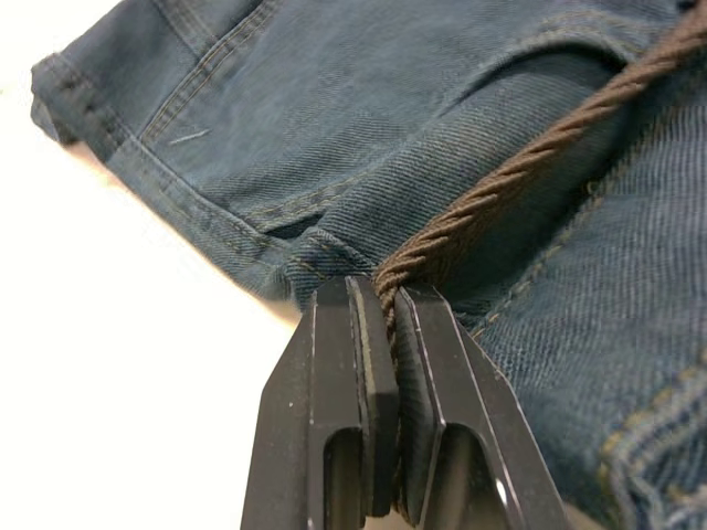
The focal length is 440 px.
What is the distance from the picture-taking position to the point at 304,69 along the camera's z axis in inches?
6.54

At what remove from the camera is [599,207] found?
0.099 metres

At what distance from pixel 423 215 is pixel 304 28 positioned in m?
0.119

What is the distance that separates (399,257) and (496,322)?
1.17 inches

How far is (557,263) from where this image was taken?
97 mm

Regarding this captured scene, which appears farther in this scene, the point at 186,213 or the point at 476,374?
the point at 186,213

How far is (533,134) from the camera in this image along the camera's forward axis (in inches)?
3.86

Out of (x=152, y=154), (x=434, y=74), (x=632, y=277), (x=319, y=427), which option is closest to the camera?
(x=319, y=427)

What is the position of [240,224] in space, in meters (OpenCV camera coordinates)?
(-0.037, -0.013, 0.145)

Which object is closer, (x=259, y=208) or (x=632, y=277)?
(x=632, y=277)

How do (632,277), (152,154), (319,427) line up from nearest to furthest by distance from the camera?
(319,427), (632,277), (152,154)

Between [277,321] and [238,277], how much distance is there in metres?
0.023

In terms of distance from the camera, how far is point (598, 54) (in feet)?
0.331

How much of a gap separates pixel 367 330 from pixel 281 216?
0.075 m

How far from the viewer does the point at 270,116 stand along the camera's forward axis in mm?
162

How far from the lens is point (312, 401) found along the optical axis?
0.192 ft

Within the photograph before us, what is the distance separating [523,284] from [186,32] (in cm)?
19.0

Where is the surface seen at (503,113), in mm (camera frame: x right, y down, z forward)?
(35, -35, 101)

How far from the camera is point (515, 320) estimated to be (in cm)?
9.5

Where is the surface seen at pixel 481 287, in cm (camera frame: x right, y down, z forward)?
(3.0, 0.6, 10.1)

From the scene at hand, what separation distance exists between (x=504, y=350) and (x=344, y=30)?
133mm

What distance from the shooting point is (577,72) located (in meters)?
0.102

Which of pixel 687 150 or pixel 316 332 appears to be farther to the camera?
pixel 687 150
